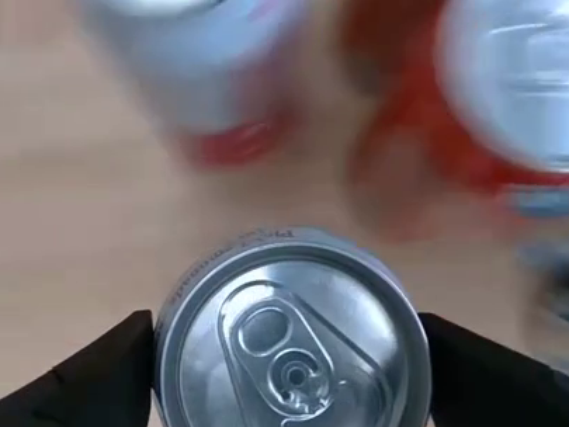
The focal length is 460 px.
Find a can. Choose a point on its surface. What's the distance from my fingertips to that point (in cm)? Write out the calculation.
Where the fingertips would meet: pixel (297, 329), depth ≈ 10.9 cm
Can: pixel (292, 379), depth ≈ 9.2 cm
Ahead = object depth − fingertip depth = 9.2 − 10.9 = -1.7 cm
Right of the fingertips ≈ -0.2 cm
Down from the fingertips ≈ 0.7 cm
Total distance = √(ahead² + right² + down²) = √((-1.7)² + (-0.2)² + 0.7²) = 1.8 cm
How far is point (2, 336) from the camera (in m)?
0.22
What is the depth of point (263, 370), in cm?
9.3
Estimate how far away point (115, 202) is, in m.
0.23
